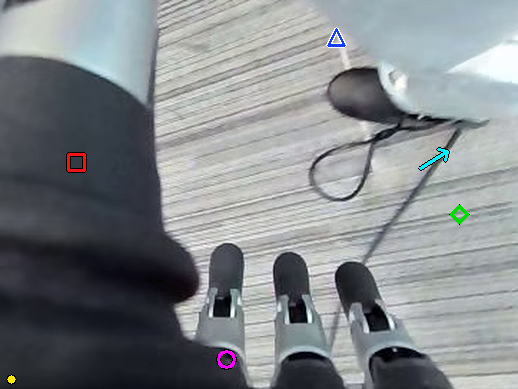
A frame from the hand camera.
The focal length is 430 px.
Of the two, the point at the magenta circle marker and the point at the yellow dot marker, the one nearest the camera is the point at the yellow dot marker.
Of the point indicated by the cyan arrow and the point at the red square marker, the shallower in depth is the point at the red square marker.
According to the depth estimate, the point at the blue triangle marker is 54.9 cm from the camera.
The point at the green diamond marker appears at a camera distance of 56.5 cm.
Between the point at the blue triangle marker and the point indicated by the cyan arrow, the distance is 19.8 cm.
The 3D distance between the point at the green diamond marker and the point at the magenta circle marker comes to 56.1 cm.
